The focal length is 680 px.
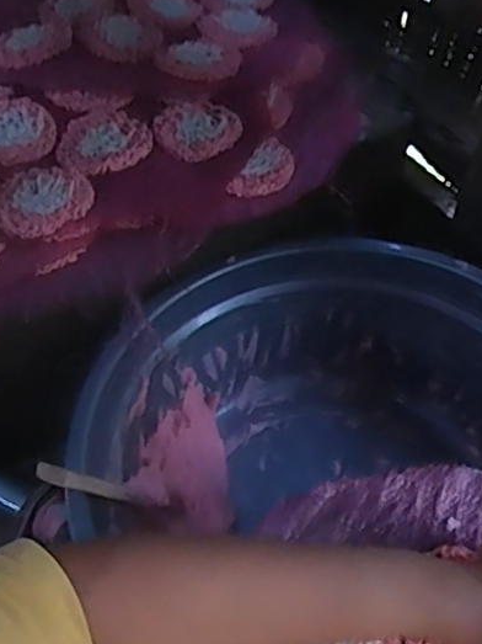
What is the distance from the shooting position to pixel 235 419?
2.336ft

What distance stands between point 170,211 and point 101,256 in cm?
6.6

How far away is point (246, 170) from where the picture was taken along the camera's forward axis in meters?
0.583

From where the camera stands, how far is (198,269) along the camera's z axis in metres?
0.601

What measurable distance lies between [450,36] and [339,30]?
0.163m

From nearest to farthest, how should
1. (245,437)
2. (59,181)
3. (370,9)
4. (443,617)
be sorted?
(443,617), (59,181), (245,437), (370,9)

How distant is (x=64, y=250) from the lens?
52.5 centimetres

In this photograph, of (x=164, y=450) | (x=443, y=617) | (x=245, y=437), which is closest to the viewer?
(x=443, y=617)

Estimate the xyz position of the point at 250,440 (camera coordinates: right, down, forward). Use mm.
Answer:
(9, 123, 702)

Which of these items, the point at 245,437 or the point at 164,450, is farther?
the point at 245,437

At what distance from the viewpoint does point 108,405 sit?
552 millimetres

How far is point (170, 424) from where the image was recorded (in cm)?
64.2

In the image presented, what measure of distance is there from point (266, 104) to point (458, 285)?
0.238 metres

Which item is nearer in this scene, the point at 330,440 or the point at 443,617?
the point at 443,617

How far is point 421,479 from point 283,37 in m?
0.477

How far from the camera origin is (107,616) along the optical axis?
30.5 centimetres

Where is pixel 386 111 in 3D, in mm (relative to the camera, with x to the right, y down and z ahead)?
(133, -191, 642)

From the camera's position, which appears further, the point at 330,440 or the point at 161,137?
the point at 330,440

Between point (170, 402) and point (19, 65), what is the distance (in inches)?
13.74

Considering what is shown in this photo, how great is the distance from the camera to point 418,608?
1.074 feet

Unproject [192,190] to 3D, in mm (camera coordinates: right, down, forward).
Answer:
(-40, -106, 559)

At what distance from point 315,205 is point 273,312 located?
122mm

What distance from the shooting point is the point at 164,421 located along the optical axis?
2.082 feet
